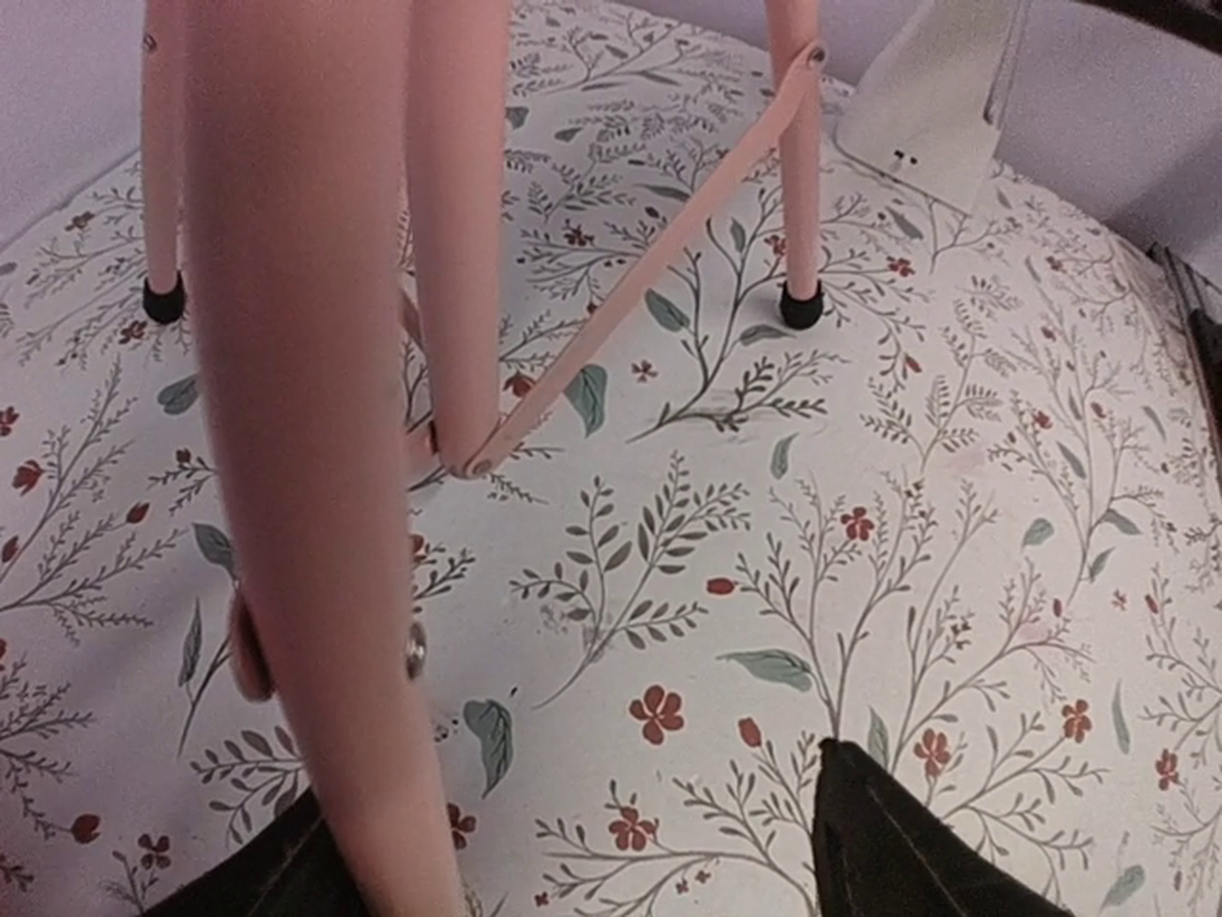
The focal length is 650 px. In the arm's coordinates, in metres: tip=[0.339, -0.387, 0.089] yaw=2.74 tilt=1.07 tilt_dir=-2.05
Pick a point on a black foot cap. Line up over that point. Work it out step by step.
Black foot cap: pixel (163, 306)
Spot straight below the gripper: (564, 811)
Offset right in the image ≈ -0.182 m
Offset up in the image ≈ 0.174 m
Image right, in the arm's axes = (cos(yaw), sin(yaw)) = (cos(2.74), sin(2.74)) = (-0.920, 0.391)
Image up, in the arm's axes = (-sin(yaw), cos(yaw)) = (-0.391, -0.920)
Move = offset right × image right + offset up × image up = -0.182 × (-0.920, 0.391) + 0.174 × (-0.391, -0.920) = (0.099, -0.231) m
Target = tip + move = (0.339, -0.387) + (0.099, -0.231) = (0.438, -0.618) m
Length of the move = √(0.099² + (-0.231)²) = 0.251 m
Already lined up (within 0.02 m)? 0.251 ≥ 0.02, so no
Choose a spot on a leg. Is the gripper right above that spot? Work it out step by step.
Leg: pixel (795, 142)
Spot straight below the gripper: (564, 811)
Offset right in the image ≈ 0.056 m
Offset up in the image ≈ 0.169 m
Image right, in the arm's axes = (cos(yaw), sin(yaw)) = (cos(2.74), sin(2.74)) = (-0.920, 0.391)
Image up, in the arm's axes = (-sin(yaw), cos(yaw)) = (-0.391, -0.920)
Move = offset right × image right + offset up × image up = 0.056 × (-0.920, 0.391) + 0.169 × (-0.391, -0.920) = (-0.118, -0.134) m
Target = tip + move = (0.339, -0.387) + (-0.118, -0.134) = (0.221, -0.521) m
Length of the move = √((-0.118)² + (-0.134)²) = 0.179 m
Lined up (within 0.02 m)? 0.179 ≥ 0.02, so no
